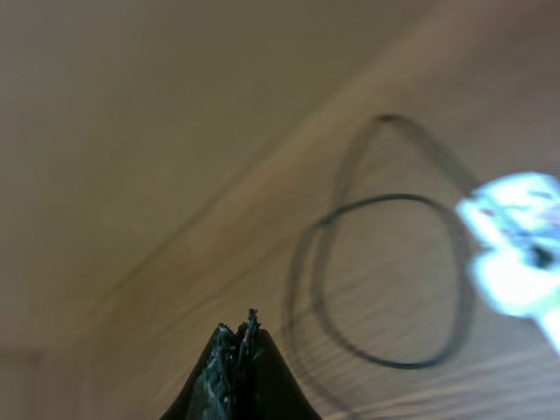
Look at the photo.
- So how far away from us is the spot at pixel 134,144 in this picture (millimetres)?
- 534 millimetres.
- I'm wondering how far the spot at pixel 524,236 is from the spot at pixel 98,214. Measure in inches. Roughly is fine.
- ~24 inches
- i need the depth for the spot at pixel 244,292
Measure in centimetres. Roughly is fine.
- 55 centimetres from the camera.
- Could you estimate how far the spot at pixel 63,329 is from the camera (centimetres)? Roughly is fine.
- Close to 96 centimetres.
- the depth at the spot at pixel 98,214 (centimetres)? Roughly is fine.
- Looks like 64 centimetres.
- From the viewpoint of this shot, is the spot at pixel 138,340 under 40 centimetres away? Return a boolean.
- False
